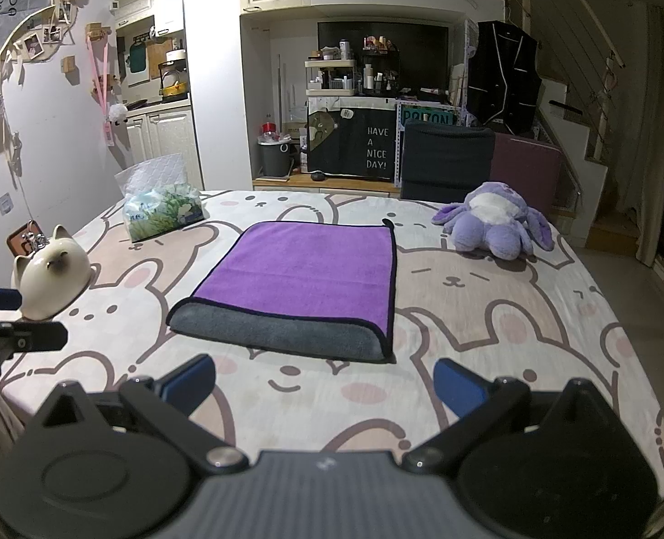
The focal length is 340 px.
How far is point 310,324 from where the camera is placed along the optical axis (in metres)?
0.403

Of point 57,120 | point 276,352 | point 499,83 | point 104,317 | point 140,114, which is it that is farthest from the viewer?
point 140,114

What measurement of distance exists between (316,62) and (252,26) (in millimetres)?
573

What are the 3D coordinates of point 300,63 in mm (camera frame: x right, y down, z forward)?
(-229, -1581, 2245)

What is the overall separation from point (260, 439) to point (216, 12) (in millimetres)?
2448

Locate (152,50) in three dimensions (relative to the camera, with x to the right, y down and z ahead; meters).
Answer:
(-1.592, -1.996, 2.265)

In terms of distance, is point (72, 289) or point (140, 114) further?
point (140, 114)

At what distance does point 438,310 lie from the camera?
45.8cm

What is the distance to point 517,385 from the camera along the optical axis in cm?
8.0

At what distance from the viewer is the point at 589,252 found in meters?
2.037

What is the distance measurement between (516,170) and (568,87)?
0.763 m

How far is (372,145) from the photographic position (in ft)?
7.096

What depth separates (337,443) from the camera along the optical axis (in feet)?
0.974

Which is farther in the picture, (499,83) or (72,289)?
(499,83)

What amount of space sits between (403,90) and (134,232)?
2.142 metres

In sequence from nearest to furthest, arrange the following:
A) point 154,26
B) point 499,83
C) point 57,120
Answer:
point 57,120 < point 499,83 < point 154,26

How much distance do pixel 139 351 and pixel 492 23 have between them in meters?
2.229

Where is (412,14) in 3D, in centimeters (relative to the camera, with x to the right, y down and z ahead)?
(53.8, -168.0, 171.4)

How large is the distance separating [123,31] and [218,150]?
161.3cm

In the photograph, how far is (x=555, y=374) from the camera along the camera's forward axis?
13.63 inches

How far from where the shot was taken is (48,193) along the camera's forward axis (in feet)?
2.666

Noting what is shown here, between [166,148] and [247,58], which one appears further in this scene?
[166,148]

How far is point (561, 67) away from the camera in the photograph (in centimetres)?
149.4
